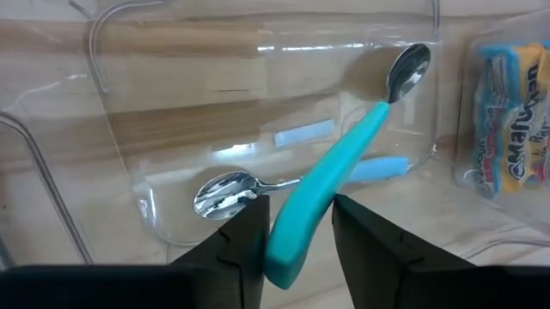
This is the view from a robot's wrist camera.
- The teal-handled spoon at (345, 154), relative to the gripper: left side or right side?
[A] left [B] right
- [B]
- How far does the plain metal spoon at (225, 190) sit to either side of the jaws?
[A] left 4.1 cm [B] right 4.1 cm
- [A]
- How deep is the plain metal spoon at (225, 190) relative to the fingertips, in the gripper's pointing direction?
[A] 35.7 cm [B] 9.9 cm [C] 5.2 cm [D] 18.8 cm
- [C]
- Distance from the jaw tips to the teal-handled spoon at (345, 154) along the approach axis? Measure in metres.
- 0.006 m.
